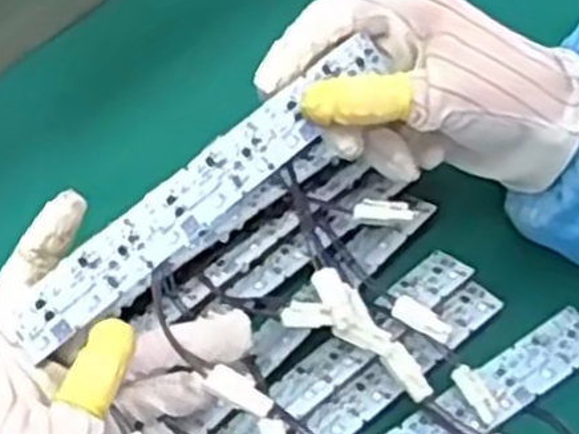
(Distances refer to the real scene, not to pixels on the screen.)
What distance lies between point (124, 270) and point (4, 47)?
19.9cm

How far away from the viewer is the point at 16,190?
1.578 ft

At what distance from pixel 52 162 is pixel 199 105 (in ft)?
0.262

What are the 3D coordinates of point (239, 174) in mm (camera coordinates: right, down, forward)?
(-20, -17, 393)

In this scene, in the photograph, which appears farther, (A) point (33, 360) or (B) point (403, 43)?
(B) point (403, 43)

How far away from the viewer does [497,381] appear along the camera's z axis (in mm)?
456

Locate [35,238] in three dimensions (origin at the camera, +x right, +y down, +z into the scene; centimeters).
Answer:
(-9.7, 0.8, 36.8)

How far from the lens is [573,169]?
41.6 cm

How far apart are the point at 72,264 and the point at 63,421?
0.200 feet

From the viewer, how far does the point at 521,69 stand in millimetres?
410

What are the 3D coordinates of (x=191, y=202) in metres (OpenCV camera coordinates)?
(-0.039, -0.006, 0.384)

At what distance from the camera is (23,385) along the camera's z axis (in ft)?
1.142

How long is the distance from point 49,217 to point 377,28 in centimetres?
15.8

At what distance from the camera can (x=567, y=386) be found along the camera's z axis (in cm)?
46.0

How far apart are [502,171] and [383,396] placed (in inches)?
4.40

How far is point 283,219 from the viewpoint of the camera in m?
0.466

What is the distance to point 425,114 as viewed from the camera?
1.314 feet

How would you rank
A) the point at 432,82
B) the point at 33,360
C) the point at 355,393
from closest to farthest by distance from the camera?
the point at 33,360 → the point at 432,82 → the point at 355,393

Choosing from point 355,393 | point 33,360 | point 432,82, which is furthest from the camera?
point 355,393

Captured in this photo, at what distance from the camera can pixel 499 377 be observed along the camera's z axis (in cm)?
45.6

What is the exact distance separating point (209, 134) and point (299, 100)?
0.329 ft

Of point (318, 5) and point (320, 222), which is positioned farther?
point (320, 222)
